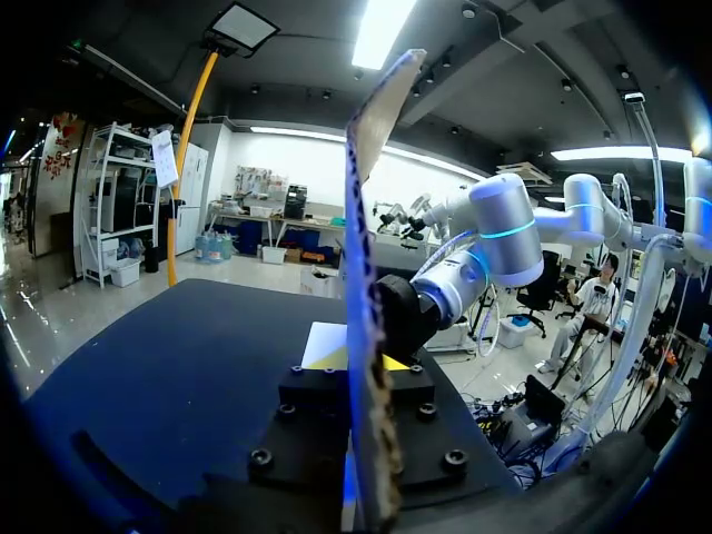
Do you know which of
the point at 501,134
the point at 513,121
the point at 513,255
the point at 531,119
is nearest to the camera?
the point at 513,255

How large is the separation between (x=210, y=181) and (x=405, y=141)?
3.893 m

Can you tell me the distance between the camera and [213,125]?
348.6 cm

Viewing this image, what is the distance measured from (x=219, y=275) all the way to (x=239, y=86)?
3.765m

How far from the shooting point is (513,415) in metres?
0.716

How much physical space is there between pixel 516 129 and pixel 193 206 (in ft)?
19.916

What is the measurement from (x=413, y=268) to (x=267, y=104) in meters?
4.437

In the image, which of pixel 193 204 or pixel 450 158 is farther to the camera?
pixel 450 158

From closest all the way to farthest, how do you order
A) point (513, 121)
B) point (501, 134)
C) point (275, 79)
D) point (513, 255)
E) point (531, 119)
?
point (513, 255), point (531, 119), point (513, 121), point (275, 79), point (501, 134)

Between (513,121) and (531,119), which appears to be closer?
(531,119)

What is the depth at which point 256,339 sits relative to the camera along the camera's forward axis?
15.88 inches

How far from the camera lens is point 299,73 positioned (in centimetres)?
297.4

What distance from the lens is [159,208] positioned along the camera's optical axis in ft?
8.331

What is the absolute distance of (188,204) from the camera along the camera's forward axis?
3.221m

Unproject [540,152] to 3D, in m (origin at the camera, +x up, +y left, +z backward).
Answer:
(2.126, -3.584, -3.210)

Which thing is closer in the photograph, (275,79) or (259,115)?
(275,79)

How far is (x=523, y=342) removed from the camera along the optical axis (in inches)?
80.81

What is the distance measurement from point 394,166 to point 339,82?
2026 mm

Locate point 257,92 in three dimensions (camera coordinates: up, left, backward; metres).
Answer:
(3.400, 2.025, -3.531)

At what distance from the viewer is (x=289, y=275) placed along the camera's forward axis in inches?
133.37

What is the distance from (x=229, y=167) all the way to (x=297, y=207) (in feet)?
6.174

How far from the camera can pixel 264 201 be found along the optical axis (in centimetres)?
431.9

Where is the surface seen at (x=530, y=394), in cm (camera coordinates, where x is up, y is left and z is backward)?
(-60.6, -78.1, -71.9)
